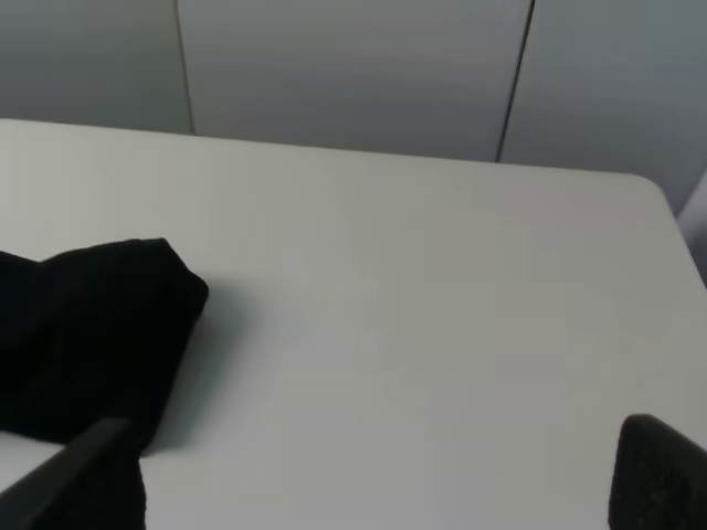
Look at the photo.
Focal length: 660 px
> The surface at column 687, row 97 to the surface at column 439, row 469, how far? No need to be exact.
0.57 metres
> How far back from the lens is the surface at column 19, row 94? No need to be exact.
0.88 metres
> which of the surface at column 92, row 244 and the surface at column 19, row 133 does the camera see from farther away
The surface at column 19, row 133
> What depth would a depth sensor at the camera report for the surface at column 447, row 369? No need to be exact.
0.51 metres
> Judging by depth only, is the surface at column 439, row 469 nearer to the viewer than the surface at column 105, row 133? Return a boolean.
True
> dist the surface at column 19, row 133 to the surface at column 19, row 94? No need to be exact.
0.23 metres
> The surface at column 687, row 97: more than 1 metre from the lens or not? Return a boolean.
False
